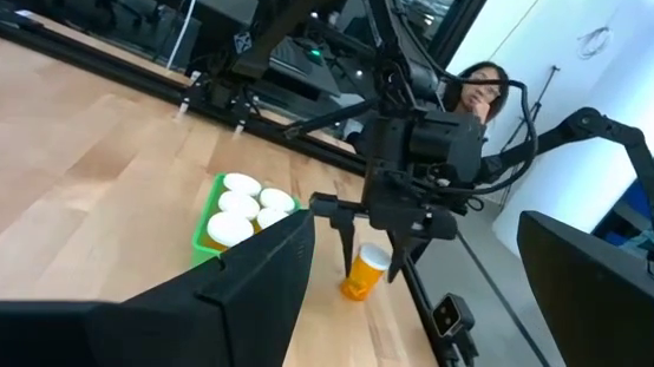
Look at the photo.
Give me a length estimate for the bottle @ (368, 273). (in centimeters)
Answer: 7.4 cm
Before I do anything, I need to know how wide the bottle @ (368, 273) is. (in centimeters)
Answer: 3.7 cm
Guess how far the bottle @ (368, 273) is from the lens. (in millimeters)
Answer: 481 mm
